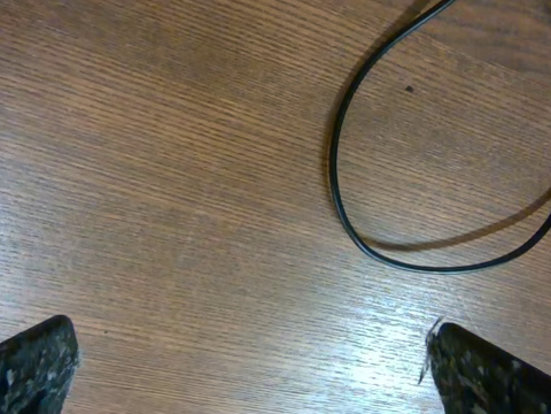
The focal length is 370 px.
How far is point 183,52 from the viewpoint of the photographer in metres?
0.147

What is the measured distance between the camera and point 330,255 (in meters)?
0.179

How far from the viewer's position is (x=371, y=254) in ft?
0.593

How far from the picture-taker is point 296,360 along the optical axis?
0.630 ft

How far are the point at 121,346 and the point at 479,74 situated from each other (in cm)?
20.7

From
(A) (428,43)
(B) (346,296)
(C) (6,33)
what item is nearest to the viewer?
(C) (6,33)

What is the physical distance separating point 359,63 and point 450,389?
125 millimetres

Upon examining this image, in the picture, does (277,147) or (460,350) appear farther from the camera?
(277,147)

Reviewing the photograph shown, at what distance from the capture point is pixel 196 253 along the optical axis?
0.557ft

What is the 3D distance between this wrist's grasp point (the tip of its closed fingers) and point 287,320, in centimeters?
9.3

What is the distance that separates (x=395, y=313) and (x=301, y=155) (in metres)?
0.096

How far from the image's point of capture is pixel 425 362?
20.4 cm

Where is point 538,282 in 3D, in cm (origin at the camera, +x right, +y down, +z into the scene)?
(13.9, 4.0, 20.0)

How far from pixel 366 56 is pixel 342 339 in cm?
13.6

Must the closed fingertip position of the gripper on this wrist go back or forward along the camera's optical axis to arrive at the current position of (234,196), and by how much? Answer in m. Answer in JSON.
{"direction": "forward", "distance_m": 0.070}

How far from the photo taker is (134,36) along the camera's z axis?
143 millimetres

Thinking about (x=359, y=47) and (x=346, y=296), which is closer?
(x=359, y=47)

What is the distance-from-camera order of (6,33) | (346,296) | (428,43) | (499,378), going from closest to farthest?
1. (499,378)
2. (6,33)
3. (428,43)
4. (346,296)

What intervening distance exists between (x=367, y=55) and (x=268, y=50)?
4.2 cm

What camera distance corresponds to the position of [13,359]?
69 millimetres

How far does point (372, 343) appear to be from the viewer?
196mm

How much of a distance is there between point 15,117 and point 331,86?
12.9 cm

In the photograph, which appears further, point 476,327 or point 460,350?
point 476,327

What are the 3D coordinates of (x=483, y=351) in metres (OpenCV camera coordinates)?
(0.044, 0.030, 0.079)

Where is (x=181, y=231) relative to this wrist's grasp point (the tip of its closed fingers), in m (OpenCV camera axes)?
(-0.038, -0.023, 0.071)

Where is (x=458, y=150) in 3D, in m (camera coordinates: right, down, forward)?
(0.084, -0.026, 0.175)

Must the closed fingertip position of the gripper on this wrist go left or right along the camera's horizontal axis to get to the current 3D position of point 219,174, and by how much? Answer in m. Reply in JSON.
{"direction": "left", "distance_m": 0.020}
